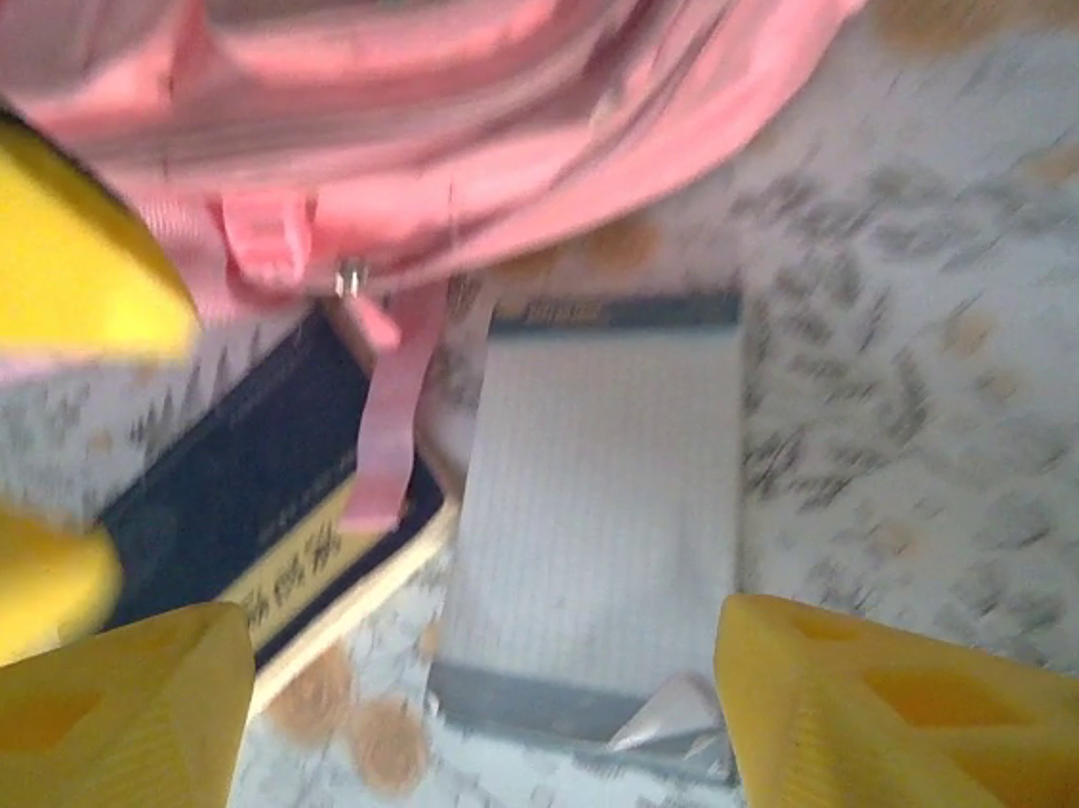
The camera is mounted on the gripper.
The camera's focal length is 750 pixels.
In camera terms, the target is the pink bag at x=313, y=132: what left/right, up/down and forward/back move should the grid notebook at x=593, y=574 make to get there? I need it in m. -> left: 0.095, then up: 0.149, then forward: 0.019
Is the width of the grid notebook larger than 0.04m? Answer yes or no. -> yes
